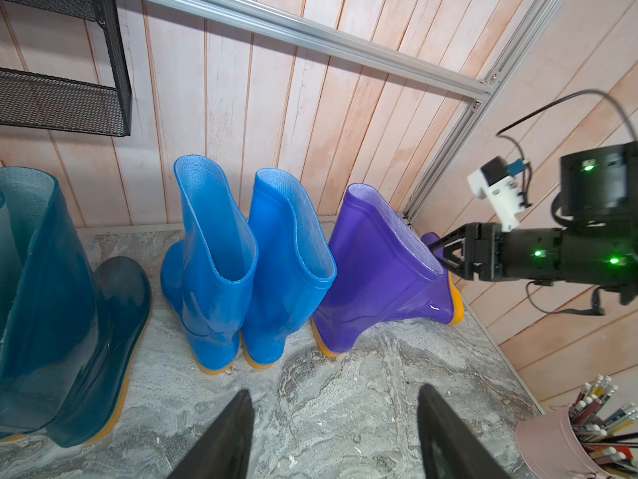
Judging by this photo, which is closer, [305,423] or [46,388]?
[46,388]

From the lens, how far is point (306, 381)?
44.6cm

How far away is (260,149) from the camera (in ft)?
1.854

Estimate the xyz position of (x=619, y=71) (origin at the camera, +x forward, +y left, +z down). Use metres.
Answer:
(0.459, -0.546, -0.286)

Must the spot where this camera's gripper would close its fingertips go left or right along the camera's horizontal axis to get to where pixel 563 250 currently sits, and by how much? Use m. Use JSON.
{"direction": "right", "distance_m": 0.247}

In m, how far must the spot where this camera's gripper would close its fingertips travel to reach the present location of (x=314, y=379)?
0.396

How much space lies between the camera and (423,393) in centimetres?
8.5

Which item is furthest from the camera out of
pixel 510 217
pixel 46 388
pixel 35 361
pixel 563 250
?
pixel 510 217

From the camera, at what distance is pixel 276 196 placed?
0.316m

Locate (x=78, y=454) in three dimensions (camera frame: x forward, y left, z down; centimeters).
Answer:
(32.6, 28.0, 23.5)

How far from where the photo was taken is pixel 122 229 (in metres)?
0.539

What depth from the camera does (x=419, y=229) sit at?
0.876 metres

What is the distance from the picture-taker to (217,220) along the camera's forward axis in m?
0.305

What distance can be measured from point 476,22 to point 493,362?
26.83 inches

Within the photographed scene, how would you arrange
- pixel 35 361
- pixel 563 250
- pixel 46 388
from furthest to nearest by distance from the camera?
pixel 563 250
pixel 46 388
pixel 35 361

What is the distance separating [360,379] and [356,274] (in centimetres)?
21.2

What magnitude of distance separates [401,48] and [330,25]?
0.512 feet

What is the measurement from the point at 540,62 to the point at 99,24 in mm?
761

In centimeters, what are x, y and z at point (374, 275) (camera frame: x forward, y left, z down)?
(34.9, -7.4, 4.5)

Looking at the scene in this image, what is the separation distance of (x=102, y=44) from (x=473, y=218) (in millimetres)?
815

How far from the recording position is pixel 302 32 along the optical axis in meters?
0.427

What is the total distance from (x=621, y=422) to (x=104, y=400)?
75.6 centimetres

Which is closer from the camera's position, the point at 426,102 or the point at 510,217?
the point at 510,217

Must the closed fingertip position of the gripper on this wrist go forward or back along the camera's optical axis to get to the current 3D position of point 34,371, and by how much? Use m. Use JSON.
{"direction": "forward", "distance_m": 0.089}

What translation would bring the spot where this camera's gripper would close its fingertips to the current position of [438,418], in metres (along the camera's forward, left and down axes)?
(-0.021, -0.028, -0.005)

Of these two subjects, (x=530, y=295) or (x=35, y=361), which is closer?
(x=35, y=361)

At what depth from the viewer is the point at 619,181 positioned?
0.224m
